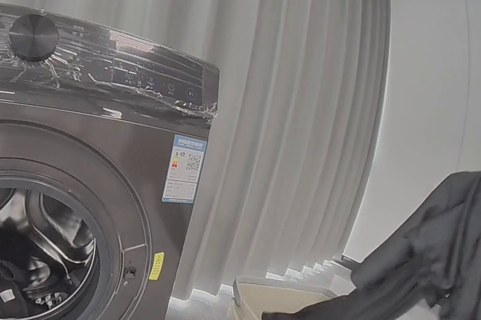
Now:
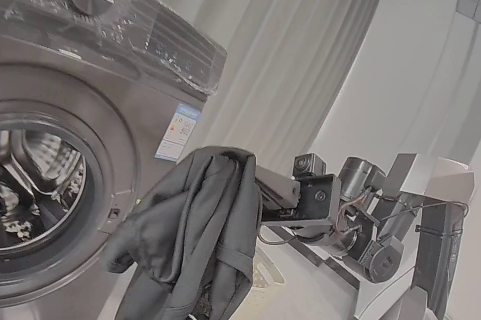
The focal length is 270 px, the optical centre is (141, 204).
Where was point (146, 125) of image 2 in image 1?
[141, 165]
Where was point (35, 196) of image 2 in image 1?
[65, 266]
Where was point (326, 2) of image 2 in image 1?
[336, 10]
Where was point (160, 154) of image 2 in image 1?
[168, 196]
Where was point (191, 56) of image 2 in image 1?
[173, 79]
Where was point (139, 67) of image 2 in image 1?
[115, 103]
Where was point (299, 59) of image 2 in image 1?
[329, 76]
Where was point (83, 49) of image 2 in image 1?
[44, 95]
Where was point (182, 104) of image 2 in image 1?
[180, 136]
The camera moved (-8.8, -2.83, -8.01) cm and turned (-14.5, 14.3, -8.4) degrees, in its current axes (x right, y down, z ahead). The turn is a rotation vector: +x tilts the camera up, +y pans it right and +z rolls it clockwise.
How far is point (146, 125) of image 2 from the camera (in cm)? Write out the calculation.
Match in image 1: (141, 165)
Lens distortion: small
Corrected for the turn = (141, 165) rotated by (14.5, -14.3, 8.4) degrees = (81, 84)
Shift in x = 81 − 146 = -65 px
Pixels from centre = 81 − 141 = -60 px
Depth = (focal length × move right − pixels from centre × move ahead) / shift = (270 × (-8.8) − (-60) × (-8.01)) / (-65) = (-2376 − 480.6) / (-65) = -2856.6 / (-65) = 43.9 cm
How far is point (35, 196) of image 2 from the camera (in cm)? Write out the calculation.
Match in image 1: (65, 266)
Lens distortion: too large to triangulate
Depth by eye ≈ 74.2 cm
